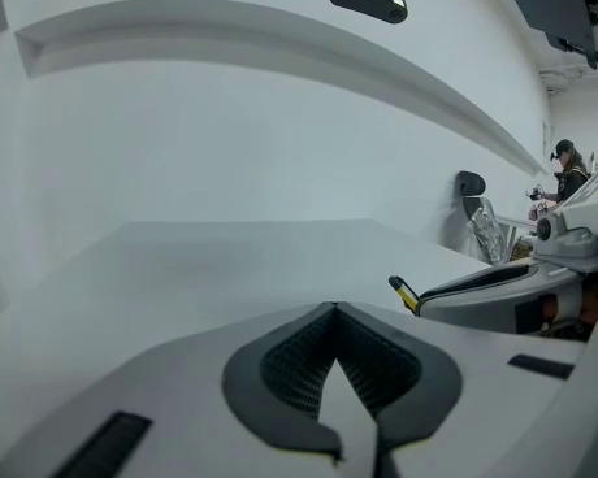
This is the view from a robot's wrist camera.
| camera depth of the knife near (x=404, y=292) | 126 mm |
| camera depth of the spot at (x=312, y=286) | 367 mm |
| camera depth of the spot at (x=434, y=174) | 953 mm |
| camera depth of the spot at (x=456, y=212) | 1115 mm |
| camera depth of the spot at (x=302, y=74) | 622 mm |
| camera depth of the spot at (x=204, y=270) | 396 mm |
